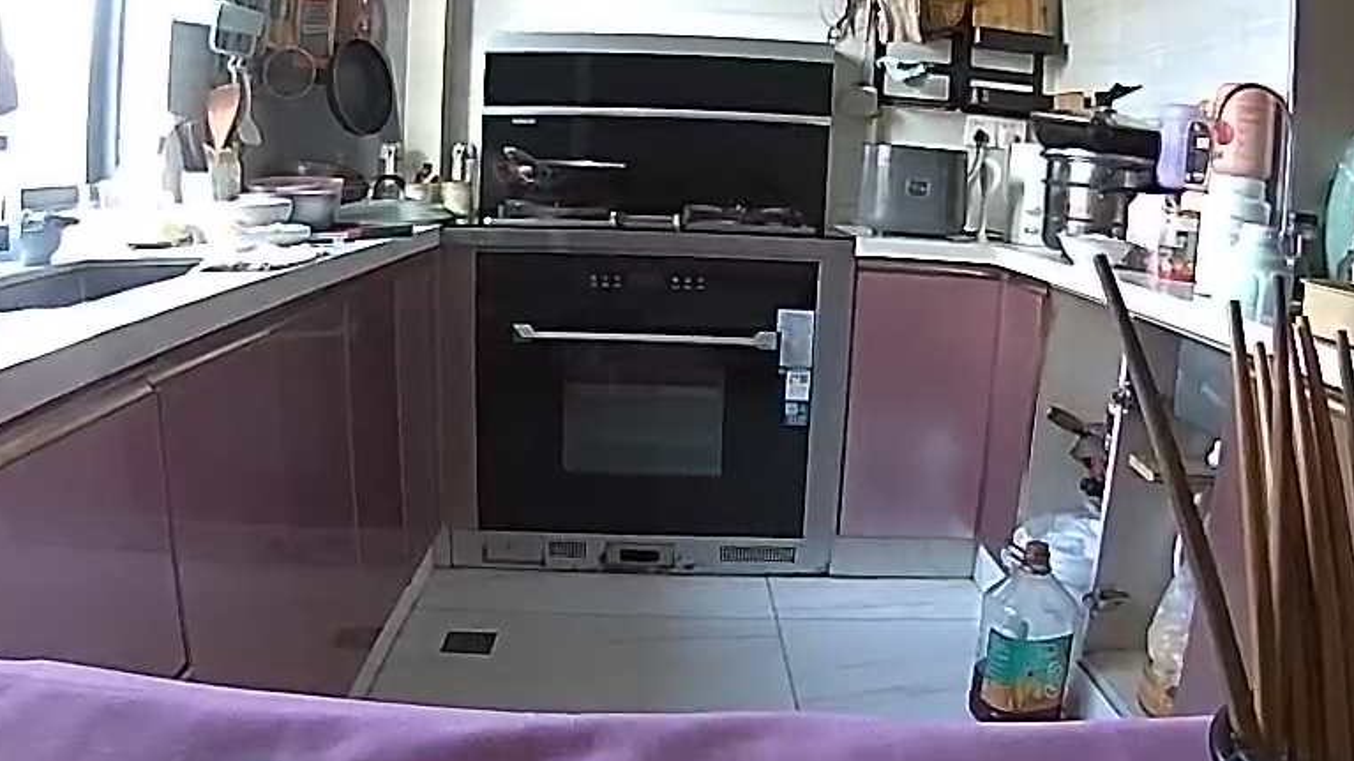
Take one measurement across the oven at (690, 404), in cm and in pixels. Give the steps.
Actual size ≈ 85.2 cm
Opposite edges: (477, 392), (842, 413)
Size in the image = √((842 - 477)² + (413 - 392)²) = 366 px
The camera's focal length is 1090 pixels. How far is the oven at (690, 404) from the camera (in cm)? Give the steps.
Distance = focal length × actual size / size in the image = 1090 × 85.2 / 366 = 253.7 cm
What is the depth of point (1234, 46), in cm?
189.9
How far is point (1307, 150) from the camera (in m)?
1.759
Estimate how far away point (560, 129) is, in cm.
273.5
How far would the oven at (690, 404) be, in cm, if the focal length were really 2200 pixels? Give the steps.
Distance = focal length × actual size / size in the image = 2200 × 85.2 / 366 = 512.1 cm
